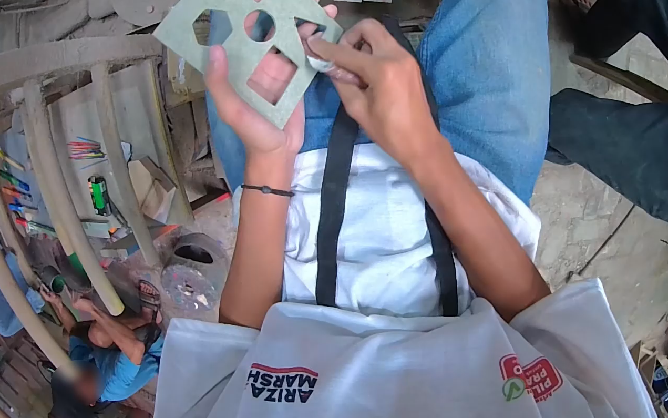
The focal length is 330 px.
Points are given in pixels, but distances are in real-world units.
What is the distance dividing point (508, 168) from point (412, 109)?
0.124m

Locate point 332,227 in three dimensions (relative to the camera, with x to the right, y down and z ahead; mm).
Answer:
(-1, 17, 296)

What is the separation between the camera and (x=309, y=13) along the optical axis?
25.4cm

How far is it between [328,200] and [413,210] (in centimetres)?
8.0

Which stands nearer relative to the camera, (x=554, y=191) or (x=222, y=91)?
(x=222, y=91)

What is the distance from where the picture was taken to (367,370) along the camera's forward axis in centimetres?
22.8

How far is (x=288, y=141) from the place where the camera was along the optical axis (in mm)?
275

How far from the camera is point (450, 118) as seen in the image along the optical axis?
29.5 cm

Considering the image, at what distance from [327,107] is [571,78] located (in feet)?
2.821

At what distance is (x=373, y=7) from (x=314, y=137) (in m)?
0.633

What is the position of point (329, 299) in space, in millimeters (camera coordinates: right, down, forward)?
(-5, 85, 299)

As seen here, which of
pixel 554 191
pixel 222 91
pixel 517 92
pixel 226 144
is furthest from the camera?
pixel 554 191

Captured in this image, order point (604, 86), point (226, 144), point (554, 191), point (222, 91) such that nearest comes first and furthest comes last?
point (222, 91), point (226, 144), point (604, 86), point (554, 191)

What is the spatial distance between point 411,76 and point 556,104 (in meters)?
0.379

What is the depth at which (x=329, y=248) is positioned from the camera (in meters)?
0.294

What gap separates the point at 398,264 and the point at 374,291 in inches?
1.29

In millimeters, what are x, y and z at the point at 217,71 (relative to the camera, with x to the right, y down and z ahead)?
(-86, -96, 205)

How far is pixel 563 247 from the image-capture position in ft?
3.332

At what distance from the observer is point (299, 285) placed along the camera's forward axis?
1.061 feet

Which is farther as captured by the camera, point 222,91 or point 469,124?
point 469,124

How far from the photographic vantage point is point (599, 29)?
53.0cm

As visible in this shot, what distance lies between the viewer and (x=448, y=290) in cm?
29.4
